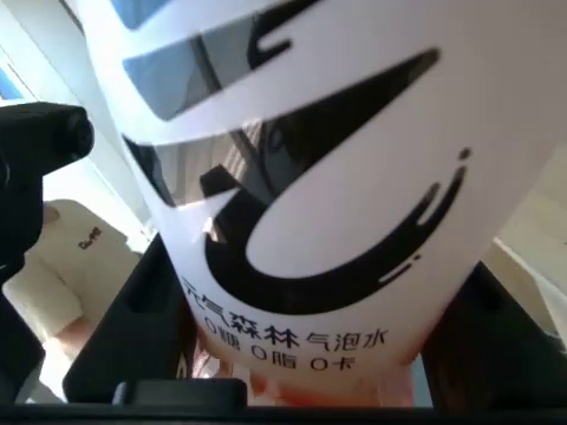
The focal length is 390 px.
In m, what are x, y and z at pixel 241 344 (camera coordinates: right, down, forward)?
(-0.008, 0.026, 0.074)

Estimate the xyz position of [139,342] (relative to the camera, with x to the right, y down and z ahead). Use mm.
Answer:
(-27, 25, 73)

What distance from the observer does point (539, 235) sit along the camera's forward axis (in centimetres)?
51.6

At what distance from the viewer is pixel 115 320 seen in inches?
3.03

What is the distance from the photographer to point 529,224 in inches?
21.33

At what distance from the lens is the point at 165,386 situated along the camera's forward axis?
0.06 m

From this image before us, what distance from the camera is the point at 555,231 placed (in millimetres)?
504

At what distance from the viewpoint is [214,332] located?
7.7cm

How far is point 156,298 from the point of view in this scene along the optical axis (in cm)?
8.5

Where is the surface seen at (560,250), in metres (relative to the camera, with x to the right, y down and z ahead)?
(0.338, 0.047, 0.475)

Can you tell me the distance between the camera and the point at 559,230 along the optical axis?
50.1cm

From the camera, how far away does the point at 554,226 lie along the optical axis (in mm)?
512
